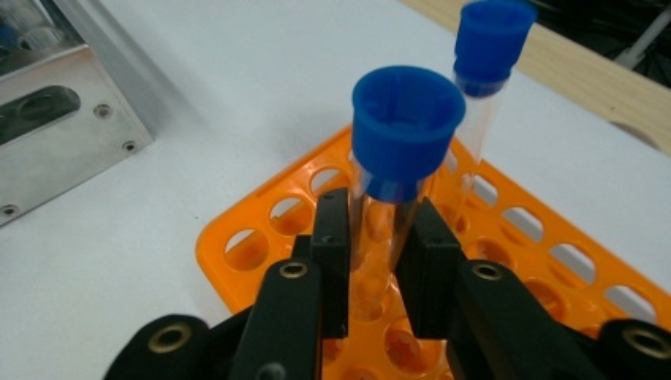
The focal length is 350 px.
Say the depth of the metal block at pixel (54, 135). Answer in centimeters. 18.3
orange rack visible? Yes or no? Yes.
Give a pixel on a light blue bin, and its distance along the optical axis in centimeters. Not in frame.
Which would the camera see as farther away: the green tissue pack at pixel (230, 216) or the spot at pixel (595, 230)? No green tissue pack visible.
